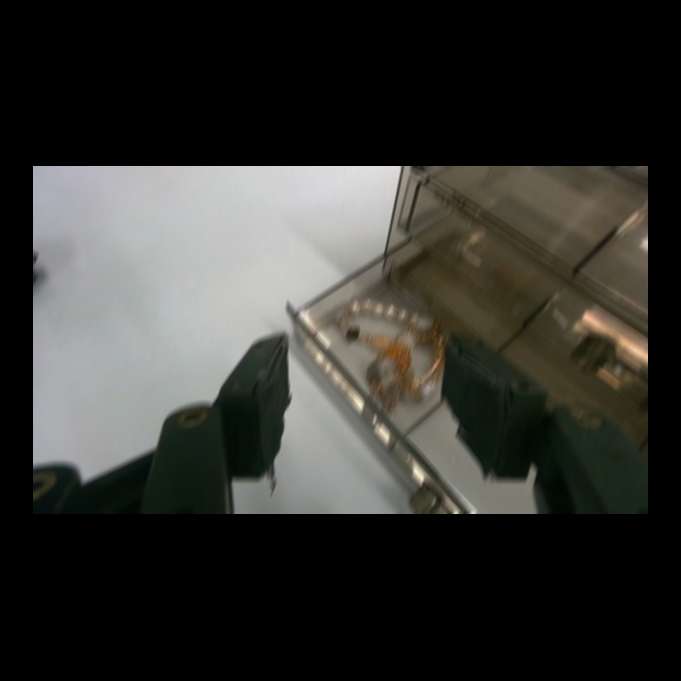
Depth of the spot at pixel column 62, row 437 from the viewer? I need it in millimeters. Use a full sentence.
From where the picture was taken, the spot at pixel column 62, row 437 is about 149 millimeters away.

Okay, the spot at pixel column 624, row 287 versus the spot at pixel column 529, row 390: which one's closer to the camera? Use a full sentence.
Between the spot at pixel column 529, row 390 and the spot at pixel column 624, row 287, the nearer to the camera turns out to be the spot at pixel column 529, row 390.

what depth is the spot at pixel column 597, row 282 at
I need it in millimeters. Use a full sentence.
The camera is separated from the spot at pixel column 597, row 282 by 103 millimeters.

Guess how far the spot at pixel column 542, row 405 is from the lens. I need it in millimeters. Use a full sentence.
The image puts the spot at pixel column 542, row 405 at a depth of 68 millimeters.

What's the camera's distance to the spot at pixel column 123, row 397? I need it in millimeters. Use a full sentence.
Seen from the camera, the spot at pixel column 123, row 397 lies at a depth of 159 millimeters.

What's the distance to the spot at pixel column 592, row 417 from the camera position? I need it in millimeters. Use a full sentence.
The depth of the spot at pixel column 592, row 417 is 64 millimeters.

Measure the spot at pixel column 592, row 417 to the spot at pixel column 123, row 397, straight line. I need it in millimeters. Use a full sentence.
The distance from the spot at pixel column 592, row 417 to the spot at pixel column 123, row 397 is 188 millimeters.

